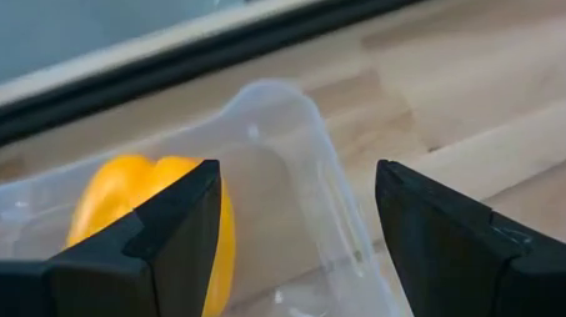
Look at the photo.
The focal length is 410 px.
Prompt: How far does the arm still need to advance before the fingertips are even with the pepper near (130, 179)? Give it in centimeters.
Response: 6.7 cm.

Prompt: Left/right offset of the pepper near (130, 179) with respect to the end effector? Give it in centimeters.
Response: Left by 7.2 cm.

